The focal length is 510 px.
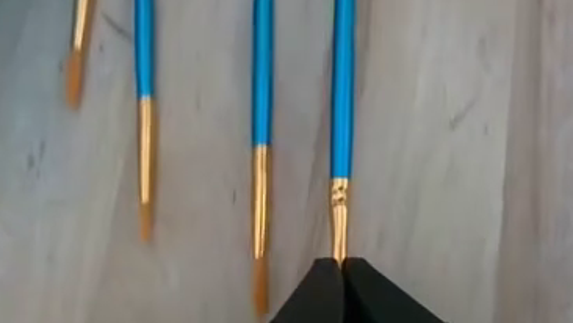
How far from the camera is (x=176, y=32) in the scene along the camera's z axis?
0.442ft

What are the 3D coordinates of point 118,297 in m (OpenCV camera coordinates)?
(-0.040, 0.032, 0.120)

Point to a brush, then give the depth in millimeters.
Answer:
(342, 87), 131 millimeters

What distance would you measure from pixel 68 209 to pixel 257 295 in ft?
0.169

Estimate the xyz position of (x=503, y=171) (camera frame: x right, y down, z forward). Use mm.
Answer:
(54, 3, 125)

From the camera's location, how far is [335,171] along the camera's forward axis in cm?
12.5

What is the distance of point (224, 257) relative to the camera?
12.1 centimetres

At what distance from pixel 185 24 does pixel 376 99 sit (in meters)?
0.054

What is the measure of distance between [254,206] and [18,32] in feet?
0.259

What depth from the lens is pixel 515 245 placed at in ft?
0.397

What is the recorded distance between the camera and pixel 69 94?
0.428 feet

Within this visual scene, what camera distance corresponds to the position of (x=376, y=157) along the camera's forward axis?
0.414ft

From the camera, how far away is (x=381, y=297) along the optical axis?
0.083 metres

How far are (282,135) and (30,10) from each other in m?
0.076

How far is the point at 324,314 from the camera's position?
0.252ft
